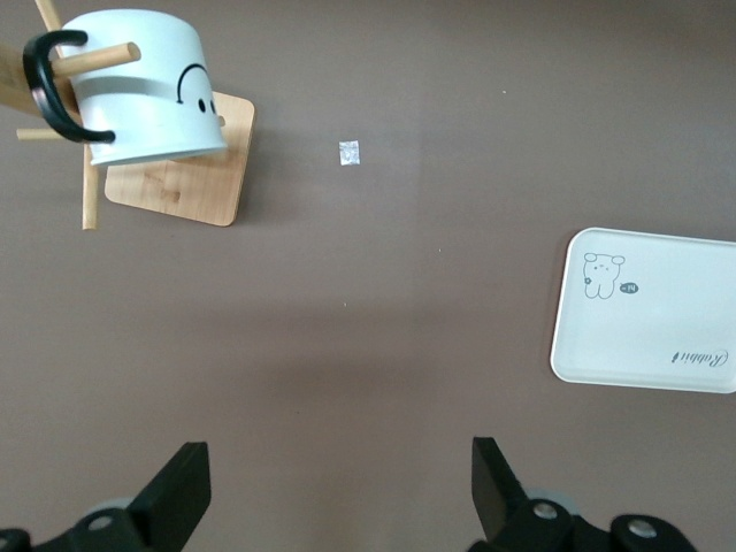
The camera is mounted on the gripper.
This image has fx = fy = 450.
(1) fingertips—the mug near <146, 109> distance in centimetres? Roughly is fine.
Solution: About 25 cm.
(2) Side offset from my fingertips to the black handle near <37, 66> in centimetres? Roughly is fine.
Solution: Left: 17 cm.
(3) How far above or below the gripper's pointing line is the black handle near <37, 66> in the wrist camera image in centimetres? Roughly is fine.
Solution: Up: 17 cm.
(4) Approach-axis distance from fingertips to the black handle near <37, 66>, please. Report lengths in centimetres. Roughly is fine.
Solution: About 10 cm.
